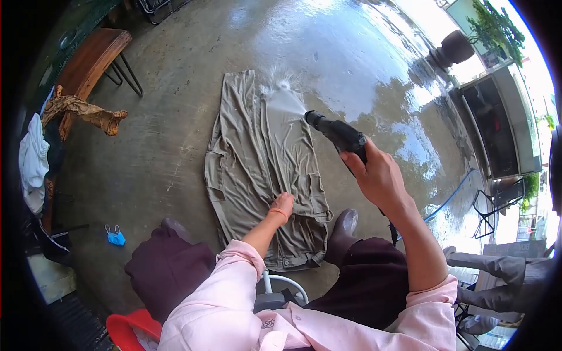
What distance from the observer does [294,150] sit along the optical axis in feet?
2.342

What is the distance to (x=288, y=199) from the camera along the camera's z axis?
593mm

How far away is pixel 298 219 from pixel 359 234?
0.302 m

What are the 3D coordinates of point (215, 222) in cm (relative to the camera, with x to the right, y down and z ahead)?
(-27.7, 18.9, 60.9)

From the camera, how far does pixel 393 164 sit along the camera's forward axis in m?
0.239

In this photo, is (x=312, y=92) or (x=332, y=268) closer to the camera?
(x=332, y=268)

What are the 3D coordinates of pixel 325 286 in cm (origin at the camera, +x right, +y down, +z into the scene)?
(15.4, 50.2, 66.1)

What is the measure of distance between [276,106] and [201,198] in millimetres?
479

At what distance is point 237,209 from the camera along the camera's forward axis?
0.641m

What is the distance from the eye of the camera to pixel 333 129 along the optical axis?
26.5 centimetres

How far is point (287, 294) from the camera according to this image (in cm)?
45.1

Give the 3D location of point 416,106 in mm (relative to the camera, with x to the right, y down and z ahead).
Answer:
(892, -461, 982)

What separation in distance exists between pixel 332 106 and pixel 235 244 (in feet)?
2.313

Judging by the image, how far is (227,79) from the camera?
27.42 inches

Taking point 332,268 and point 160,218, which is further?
point 332,268

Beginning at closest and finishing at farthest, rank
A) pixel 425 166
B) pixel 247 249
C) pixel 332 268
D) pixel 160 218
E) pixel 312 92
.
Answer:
pixel 247 249 < pixel 160 218 < pixel 332 268 < pixel 312 92 < pixel 425 166

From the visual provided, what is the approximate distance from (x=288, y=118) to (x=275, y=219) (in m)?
0.427

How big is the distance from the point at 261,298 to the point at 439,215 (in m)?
1.185

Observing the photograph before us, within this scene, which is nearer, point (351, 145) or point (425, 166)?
point (351, 145)

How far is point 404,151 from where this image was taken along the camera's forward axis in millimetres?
858

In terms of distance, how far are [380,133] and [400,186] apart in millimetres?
701

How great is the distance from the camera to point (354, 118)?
808 mm

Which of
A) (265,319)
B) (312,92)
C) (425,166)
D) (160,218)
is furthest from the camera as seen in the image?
(425,166)
